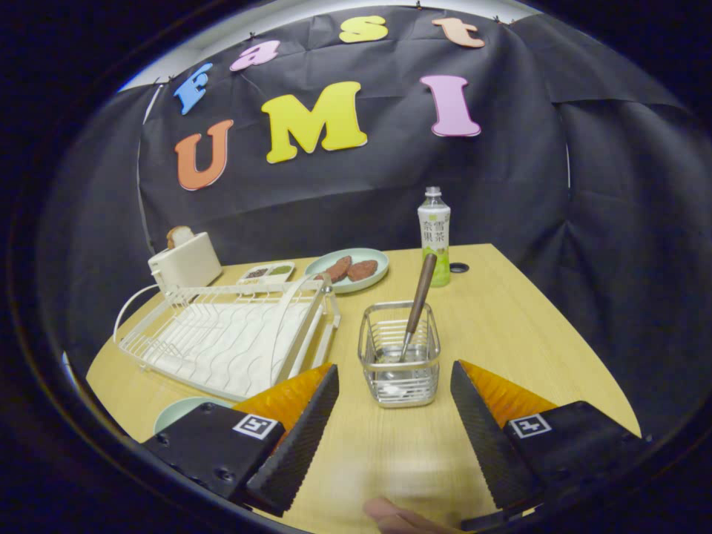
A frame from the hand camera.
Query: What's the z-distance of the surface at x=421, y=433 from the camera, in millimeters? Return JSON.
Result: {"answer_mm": 167}
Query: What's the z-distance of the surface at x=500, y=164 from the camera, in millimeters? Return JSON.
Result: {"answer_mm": 588}
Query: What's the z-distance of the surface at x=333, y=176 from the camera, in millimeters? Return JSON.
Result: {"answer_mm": 696}
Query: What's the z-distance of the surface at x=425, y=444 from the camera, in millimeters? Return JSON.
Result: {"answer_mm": 152}
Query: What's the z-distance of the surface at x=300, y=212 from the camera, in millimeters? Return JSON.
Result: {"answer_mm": 756}
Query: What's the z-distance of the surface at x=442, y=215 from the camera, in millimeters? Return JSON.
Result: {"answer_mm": 386}
